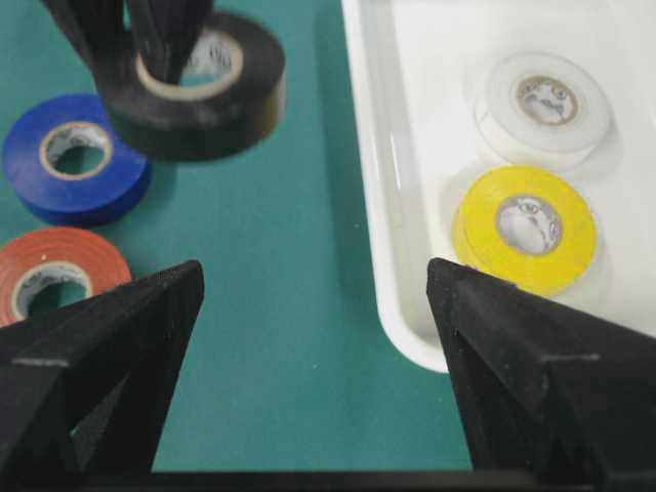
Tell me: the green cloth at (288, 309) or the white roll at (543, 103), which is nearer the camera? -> The green cloth is closer to the camera.
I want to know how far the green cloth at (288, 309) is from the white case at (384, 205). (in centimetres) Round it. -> About 7 cm apart.
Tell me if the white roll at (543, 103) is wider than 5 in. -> no
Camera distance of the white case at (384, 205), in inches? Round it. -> Around 13 in.
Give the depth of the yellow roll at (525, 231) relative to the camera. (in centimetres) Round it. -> That's 36 cm.
